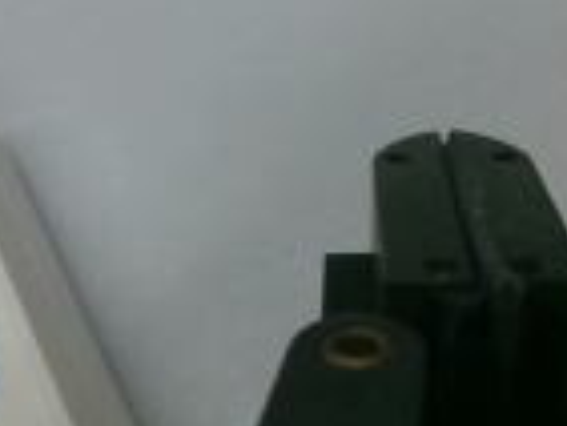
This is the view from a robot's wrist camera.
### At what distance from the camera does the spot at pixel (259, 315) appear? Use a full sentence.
The camera sees the spot at pixel (259, 315) at a depth of 7.5 inches.

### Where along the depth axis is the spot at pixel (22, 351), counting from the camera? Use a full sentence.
From where the picture was taken, the spot at pixel (22, 351) is about 6.6 inches away.

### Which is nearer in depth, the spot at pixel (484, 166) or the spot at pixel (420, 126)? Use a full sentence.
Of the spot at pixel (484, 166) and the spot at pixel (420, 126), the camera is closer to the spot at pixel (484, 166).

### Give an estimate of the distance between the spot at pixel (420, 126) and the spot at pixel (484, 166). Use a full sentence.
The spot at pixel (420, 126) and the spot at pixel (484, 166) sit about 3.8 inches from each other.

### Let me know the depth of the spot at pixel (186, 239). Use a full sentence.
The picture puts the spot at pixel (186, 239) at a depth of 8.0 inches.

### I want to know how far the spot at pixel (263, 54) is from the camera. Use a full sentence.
The camera sees the spot at pixel (263, 54) at a depth of 8.6 inches.

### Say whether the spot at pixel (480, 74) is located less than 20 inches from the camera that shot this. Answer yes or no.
Yes

